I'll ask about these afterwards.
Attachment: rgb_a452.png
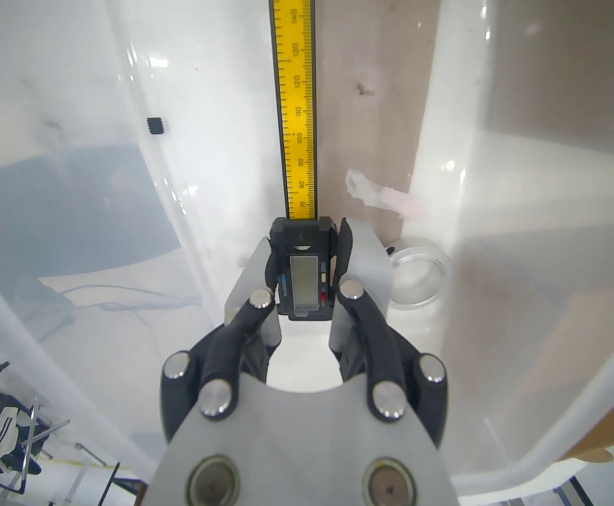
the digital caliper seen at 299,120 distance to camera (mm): 95
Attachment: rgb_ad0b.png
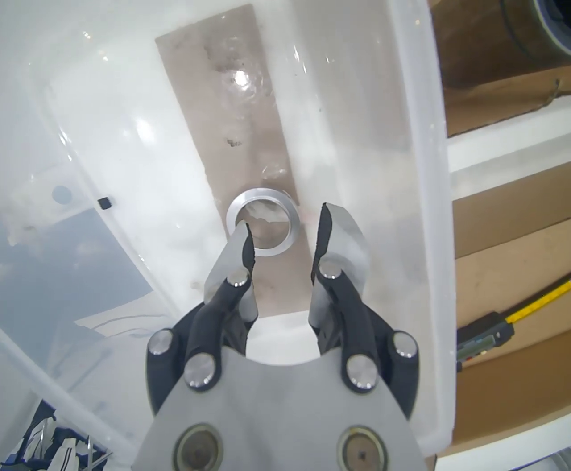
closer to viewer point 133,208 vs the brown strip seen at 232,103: brown strip seen at 232,103
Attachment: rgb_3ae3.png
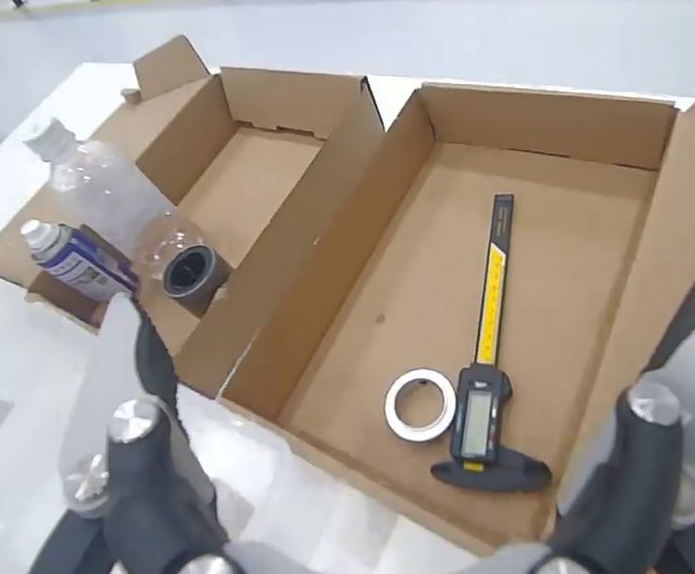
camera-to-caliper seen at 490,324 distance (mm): 342
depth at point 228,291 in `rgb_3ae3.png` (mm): 386
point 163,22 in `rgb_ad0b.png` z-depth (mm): 112
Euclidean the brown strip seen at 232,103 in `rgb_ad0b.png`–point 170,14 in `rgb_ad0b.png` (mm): 58
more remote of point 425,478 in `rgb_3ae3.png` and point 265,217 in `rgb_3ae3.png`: point 265,217 in `rgb_3ae3.png`
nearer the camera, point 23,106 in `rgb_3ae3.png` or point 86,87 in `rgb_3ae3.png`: point 86,87 in `rgb_3ae3.png`
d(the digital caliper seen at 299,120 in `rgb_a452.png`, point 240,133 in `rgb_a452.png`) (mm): 41
